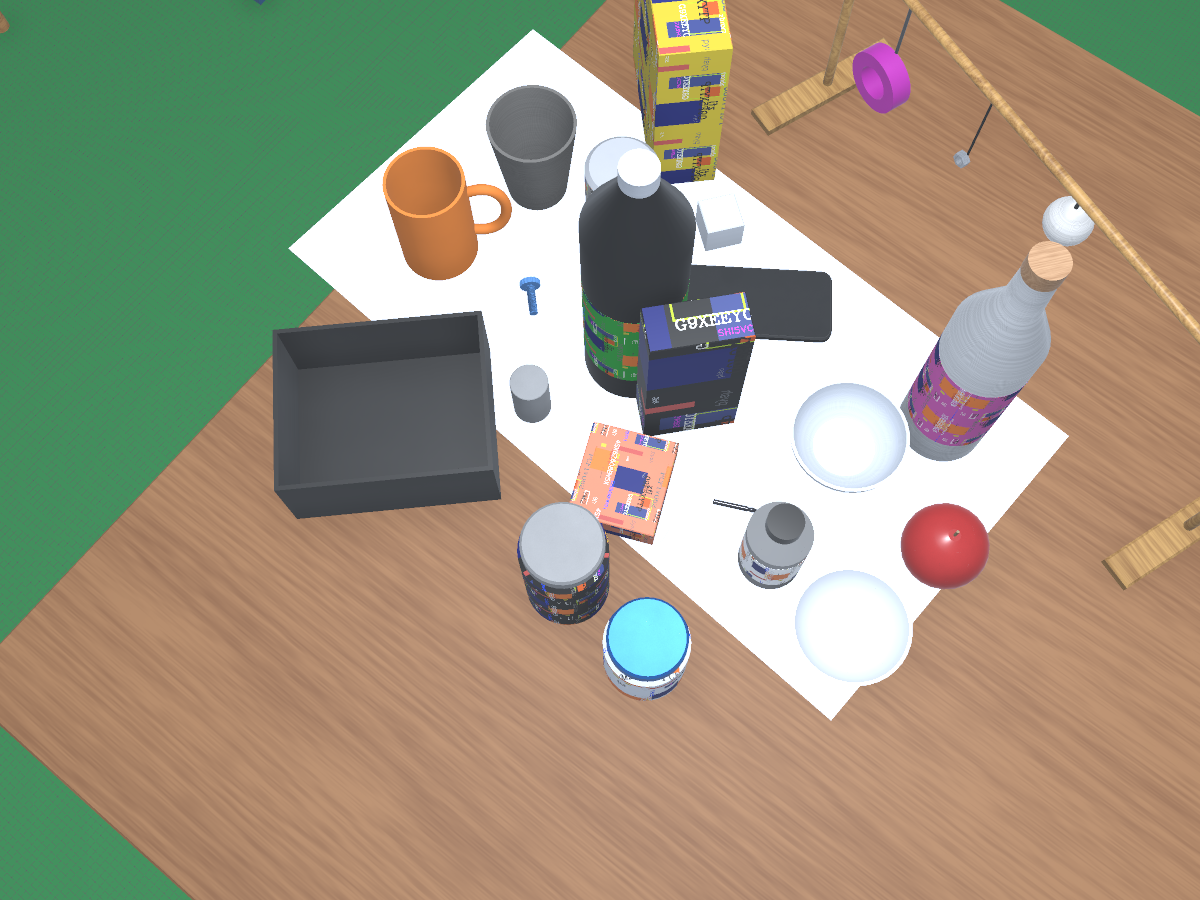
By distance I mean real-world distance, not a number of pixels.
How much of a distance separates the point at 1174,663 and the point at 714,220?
0.554 m

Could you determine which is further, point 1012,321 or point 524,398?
point 524,398

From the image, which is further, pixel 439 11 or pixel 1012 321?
pixel 439 11

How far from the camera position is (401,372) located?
45.09 inches

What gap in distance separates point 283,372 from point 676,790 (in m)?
0.486

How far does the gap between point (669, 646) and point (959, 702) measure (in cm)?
26.6

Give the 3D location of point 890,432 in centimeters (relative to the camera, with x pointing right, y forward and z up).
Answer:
(25.7, 110.9, 1.5)

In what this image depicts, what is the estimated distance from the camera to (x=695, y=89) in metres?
1.074

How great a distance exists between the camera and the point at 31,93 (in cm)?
218.2

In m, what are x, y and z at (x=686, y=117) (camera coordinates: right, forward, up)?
(0.077, 1.112, 0.295)

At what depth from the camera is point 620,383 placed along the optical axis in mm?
1110

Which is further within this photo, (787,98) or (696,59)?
(787,98)

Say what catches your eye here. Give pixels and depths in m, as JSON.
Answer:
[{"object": "bottle", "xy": [984, 358], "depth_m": 0.932}]

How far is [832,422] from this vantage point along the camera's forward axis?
3.688 ft

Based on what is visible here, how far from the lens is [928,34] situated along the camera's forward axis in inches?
50.04

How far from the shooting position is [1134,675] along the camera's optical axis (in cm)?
104.9

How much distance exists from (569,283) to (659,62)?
9.11 inches

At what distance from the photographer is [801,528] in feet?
3.210
